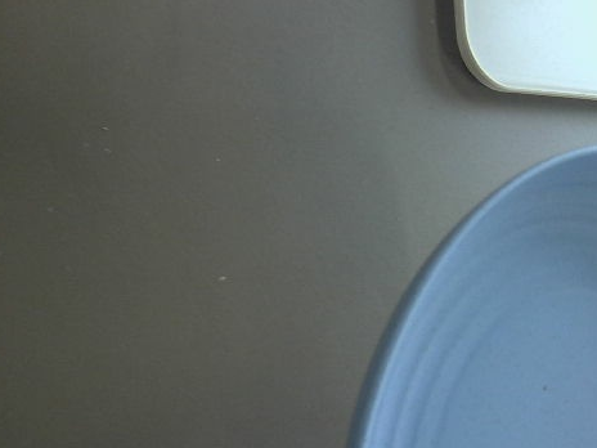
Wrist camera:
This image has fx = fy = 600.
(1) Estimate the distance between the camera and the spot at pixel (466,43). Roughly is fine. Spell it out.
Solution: thirty-five centimetres
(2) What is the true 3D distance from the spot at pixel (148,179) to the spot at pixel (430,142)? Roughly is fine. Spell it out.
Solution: seventeen centimetres
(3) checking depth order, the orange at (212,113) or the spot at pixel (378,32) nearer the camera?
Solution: not found
